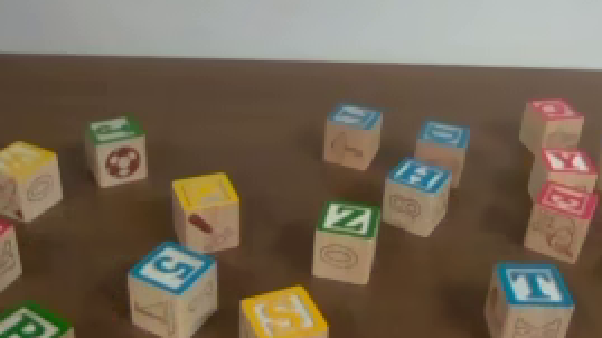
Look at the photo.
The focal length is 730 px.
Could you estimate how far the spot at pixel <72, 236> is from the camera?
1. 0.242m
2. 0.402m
2
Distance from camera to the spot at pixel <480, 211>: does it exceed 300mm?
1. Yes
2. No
1
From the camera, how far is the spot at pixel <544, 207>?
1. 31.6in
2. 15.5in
2
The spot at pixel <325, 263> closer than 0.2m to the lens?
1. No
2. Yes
1
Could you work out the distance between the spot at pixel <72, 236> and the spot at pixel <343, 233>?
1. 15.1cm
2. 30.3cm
1
